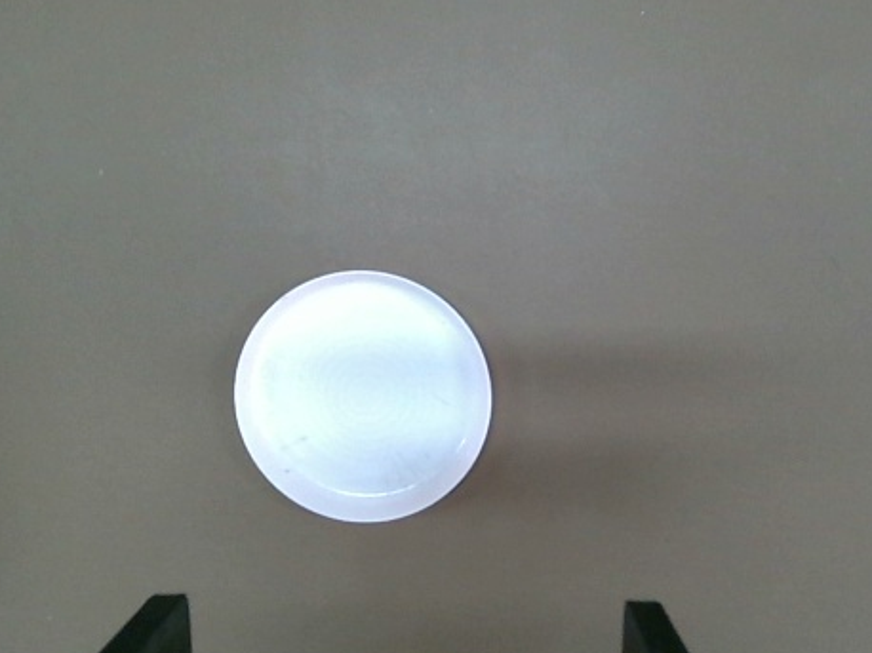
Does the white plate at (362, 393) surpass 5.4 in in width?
Yep
